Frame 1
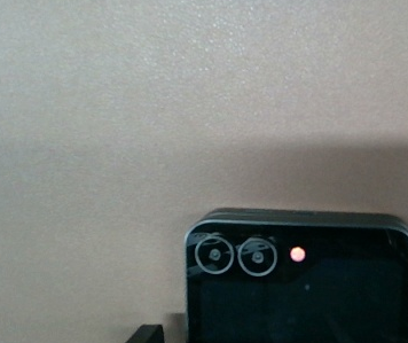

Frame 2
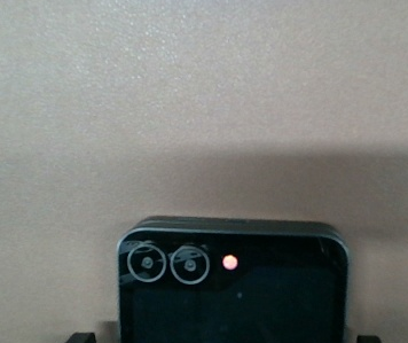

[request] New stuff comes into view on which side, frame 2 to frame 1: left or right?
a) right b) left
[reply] b)
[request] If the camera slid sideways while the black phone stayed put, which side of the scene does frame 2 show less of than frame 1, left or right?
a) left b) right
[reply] a)
